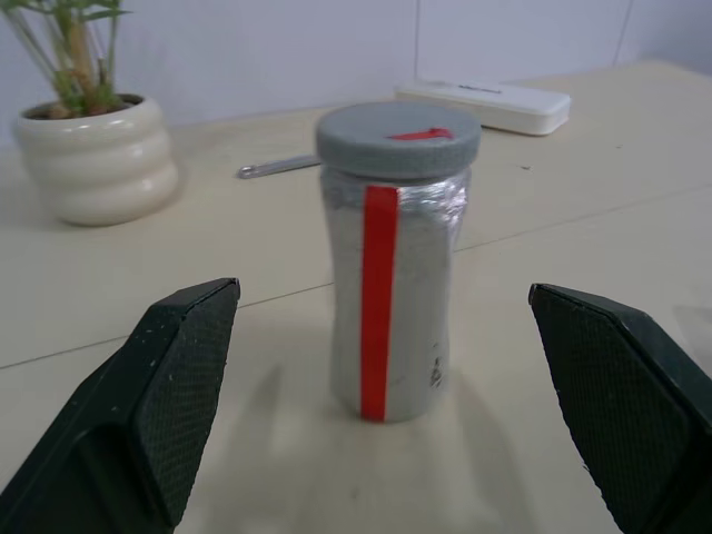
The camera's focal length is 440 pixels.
Is the surface at 661,392 nearer than 2.6 centimetres to the camera or not?
No.
what depth is the surface at 342,134 at
A rough figure will do.
12 centimetres.
Which is the closer of the two, the surface at 374,384 or the surface at 645,492?
The surface at 645,492.
Seen from the camera, which is farther off, the surface at 640,412 or the surface at 387,463?
The surface at 387,463.
How far does the camera sit from the surface at 378,352? A rough figure will do.
16 centimetres.
If you stretched a string from the surface at 640,412 straight to the surface at 387,463, how long would it be? A rough figure will do.
12 centimetres.
